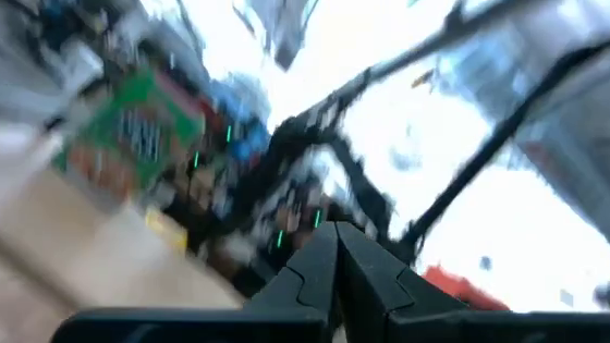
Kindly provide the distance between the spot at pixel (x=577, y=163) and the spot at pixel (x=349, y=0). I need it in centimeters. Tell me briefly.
Roughly 198 cm.

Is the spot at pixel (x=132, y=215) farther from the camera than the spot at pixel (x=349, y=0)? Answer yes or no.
No.

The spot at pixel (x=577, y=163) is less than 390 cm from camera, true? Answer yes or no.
Yes.

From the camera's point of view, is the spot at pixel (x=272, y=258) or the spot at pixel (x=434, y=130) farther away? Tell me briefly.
The spot at pixel (x=434, y=130), it's more distant.

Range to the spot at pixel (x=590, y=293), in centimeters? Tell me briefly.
The camera is 300 cm from the spot at pixel (x=590, y=293).

